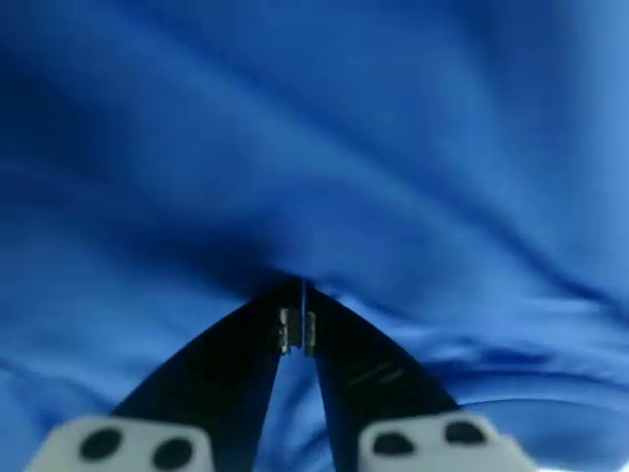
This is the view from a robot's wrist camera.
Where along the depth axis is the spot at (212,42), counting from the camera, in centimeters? 10.3 centimeters
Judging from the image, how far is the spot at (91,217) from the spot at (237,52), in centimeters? 6.3 centimeters
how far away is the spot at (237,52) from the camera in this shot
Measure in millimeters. 104 millimeters
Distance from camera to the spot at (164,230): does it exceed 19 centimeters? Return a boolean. false
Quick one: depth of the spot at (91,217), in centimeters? 12.5 centimeters
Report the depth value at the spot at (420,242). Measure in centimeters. 13.2 centimeters
